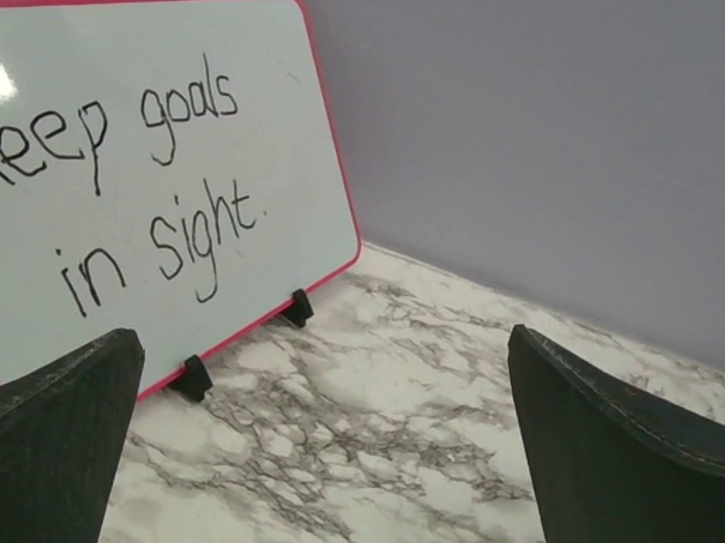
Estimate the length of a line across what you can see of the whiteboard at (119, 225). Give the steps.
True size ≈ 29.6 cm
Edges: (65, 0), (159, 386)
Apparent size = √((159 − 65)² + (386 − 0)²) = 397 px
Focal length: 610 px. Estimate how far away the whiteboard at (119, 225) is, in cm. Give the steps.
Distance = focal length × true size ÷ apparent size = 610 × 29.6 ÷ 397 = 45.5 cm
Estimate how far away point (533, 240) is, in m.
0.822
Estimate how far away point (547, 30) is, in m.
0.659
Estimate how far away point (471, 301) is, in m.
0.808
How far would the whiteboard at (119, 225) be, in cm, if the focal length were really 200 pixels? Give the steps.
Distance = focal length × true size ÷ apparent size = 200 × 29.6 ÷ 397 = 14.9 cm
